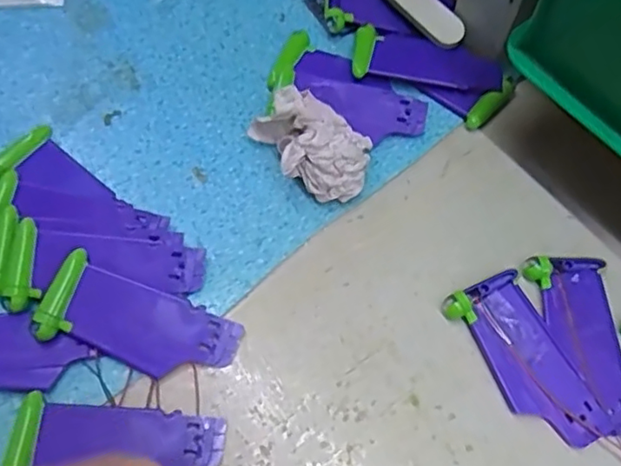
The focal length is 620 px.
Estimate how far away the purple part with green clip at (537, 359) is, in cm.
30.3
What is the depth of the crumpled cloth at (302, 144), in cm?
33.1
